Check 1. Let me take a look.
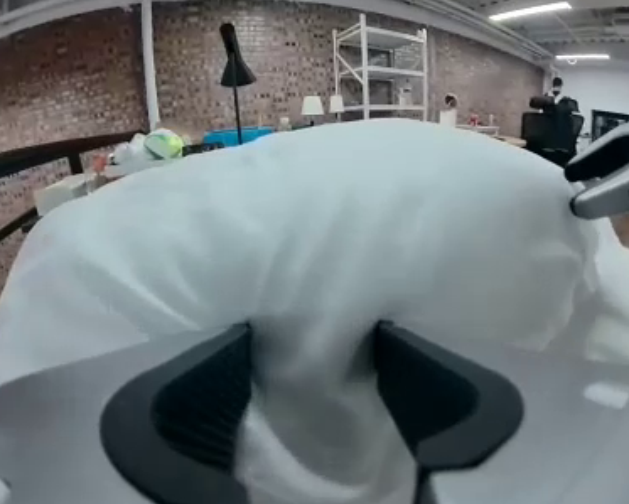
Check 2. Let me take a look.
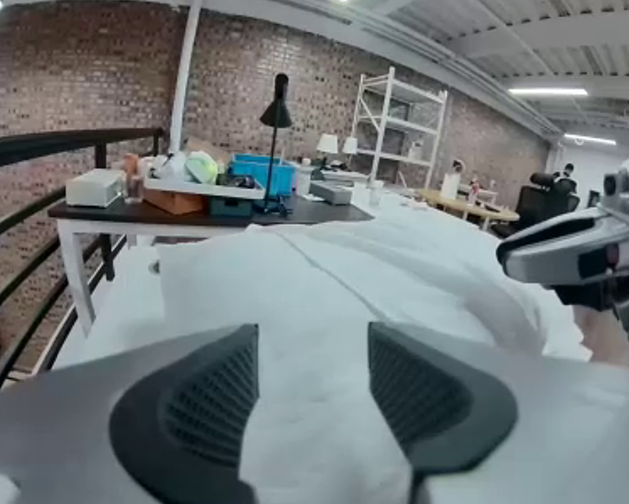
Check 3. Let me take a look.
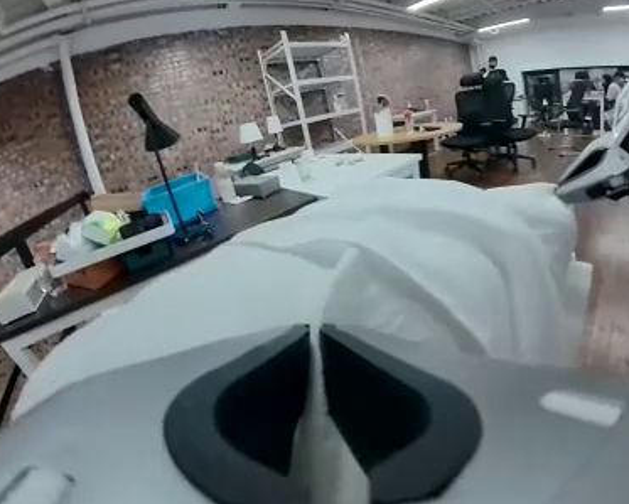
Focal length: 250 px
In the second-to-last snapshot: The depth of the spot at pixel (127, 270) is 0.4 m.
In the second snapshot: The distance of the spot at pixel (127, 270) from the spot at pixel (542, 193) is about 4.0 m.
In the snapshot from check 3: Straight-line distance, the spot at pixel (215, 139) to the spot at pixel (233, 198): 1.9 m.
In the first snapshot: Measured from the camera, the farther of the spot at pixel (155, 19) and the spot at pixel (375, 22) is the spot at pixel (375, 22).
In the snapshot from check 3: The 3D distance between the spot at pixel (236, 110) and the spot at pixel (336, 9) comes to 2.2 m.
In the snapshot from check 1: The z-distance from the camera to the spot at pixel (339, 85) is 2.7 m.
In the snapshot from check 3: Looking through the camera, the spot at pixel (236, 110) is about 2.6 m away.
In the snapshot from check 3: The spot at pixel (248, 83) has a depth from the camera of 2.6 m.
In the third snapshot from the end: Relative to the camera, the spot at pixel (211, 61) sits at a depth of 2.1 m.
